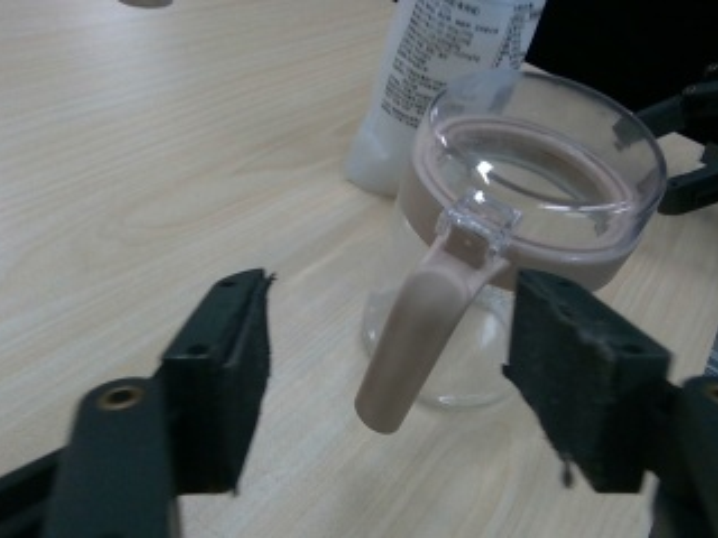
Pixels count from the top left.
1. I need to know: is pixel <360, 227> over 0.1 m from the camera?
yes
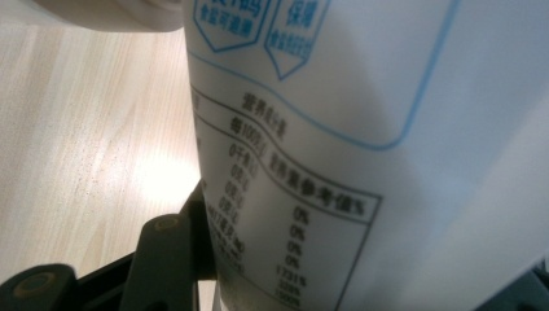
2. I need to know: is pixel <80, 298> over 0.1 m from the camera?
no
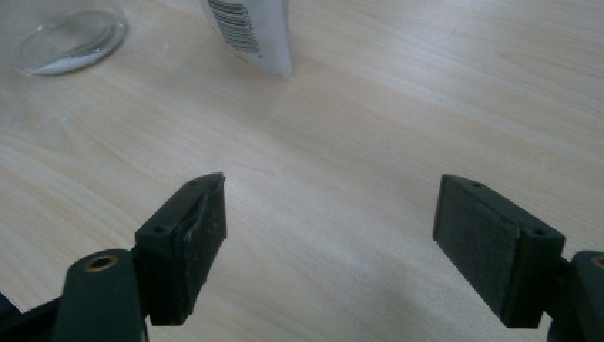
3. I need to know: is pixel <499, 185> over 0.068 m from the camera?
yes
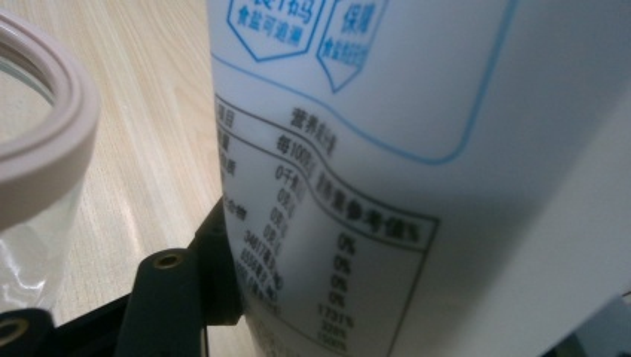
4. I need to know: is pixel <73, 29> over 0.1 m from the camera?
yes
